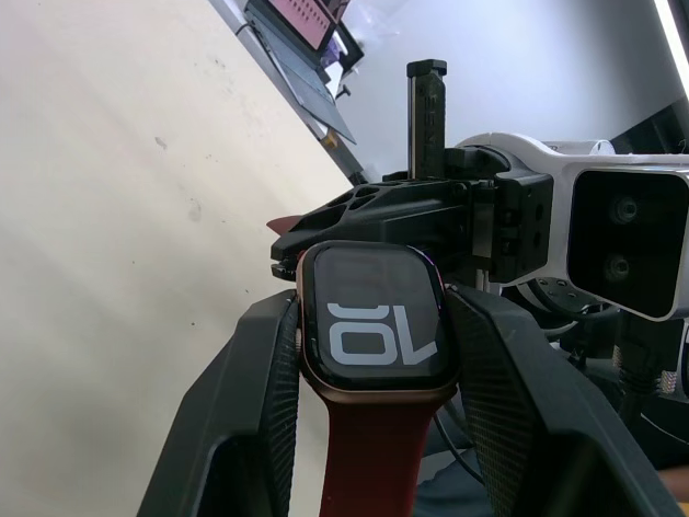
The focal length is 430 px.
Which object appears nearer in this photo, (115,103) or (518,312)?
(518,312)

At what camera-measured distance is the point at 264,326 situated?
0.264ft

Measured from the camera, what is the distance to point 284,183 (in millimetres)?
424

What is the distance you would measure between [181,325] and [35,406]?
0.074 meters

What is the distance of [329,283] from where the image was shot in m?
0.100

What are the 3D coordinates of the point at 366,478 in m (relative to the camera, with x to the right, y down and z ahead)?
(0.004, 0.047, 0.090)

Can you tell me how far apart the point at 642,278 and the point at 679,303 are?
0.037 feet

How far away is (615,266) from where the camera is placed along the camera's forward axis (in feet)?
0.438

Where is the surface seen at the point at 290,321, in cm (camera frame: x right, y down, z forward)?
(-1.2, 1.3, 9.0)

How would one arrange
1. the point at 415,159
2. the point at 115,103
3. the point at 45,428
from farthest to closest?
the point at 115,103
the point at 415,159
the point at 45,428

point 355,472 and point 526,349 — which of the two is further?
point 355,472

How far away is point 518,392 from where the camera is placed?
62 millimetres

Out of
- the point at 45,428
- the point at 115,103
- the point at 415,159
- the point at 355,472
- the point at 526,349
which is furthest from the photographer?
the point at 115,103

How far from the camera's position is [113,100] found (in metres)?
0.250

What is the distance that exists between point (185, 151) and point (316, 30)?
95.3 cm

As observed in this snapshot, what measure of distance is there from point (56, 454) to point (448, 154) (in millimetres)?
162

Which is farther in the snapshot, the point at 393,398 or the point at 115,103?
the point at 115,103

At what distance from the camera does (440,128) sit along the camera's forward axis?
159mm

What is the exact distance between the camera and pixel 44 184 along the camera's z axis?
17.4 centimetres

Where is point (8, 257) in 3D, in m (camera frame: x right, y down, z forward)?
(-0.115, 0.000, 0.144)

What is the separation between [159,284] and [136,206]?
0.046m

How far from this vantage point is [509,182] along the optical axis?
13.9cm

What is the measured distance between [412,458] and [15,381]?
11.7 cm
